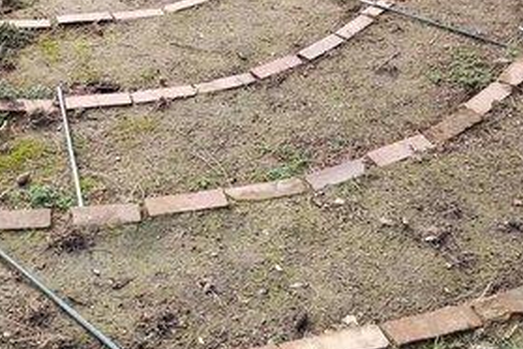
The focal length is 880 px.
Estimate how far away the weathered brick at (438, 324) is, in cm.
257.6
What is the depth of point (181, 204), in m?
3.053
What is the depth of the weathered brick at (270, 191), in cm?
311.3
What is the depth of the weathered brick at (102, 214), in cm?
299.8
